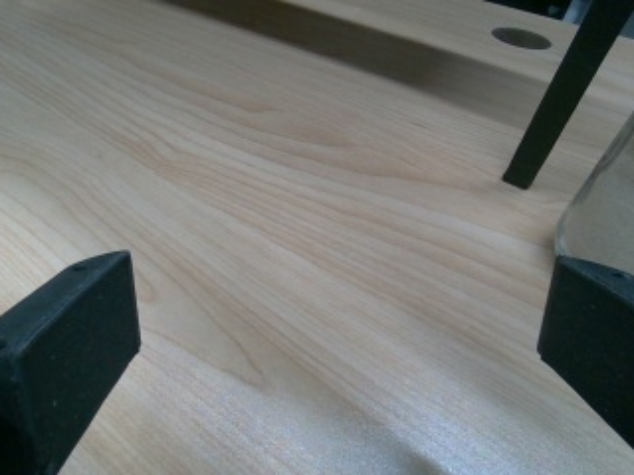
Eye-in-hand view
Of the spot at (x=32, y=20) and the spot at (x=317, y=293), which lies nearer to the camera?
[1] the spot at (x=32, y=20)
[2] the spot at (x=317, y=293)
[2]
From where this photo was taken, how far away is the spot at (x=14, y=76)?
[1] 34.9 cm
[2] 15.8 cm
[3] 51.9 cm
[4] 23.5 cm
[2]
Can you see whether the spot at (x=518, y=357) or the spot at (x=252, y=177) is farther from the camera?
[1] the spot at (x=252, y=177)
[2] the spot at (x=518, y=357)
[1]
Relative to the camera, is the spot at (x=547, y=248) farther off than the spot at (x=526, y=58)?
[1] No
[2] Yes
[1]
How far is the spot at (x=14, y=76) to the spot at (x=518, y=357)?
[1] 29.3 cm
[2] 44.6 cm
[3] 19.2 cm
[3]
